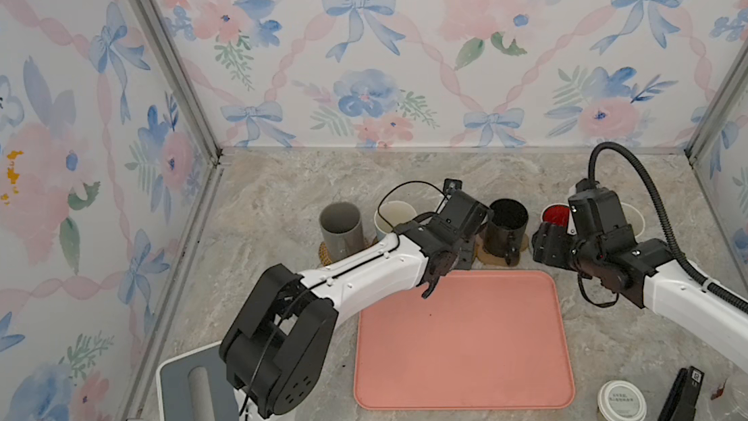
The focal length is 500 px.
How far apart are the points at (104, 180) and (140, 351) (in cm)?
33.7
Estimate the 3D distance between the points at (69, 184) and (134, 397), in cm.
40.1
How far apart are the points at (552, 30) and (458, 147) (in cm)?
36.2
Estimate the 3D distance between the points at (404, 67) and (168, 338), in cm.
71.5
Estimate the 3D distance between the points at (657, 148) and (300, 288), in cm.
104.4
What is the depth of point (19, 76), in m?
0.662
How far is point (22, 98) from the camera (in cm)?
66.5
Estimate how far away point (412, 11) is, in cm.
99.0
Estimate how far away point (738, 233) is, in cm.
111.0
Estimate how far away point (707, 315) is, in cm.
53.0
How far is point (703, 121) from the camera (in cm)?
119.1
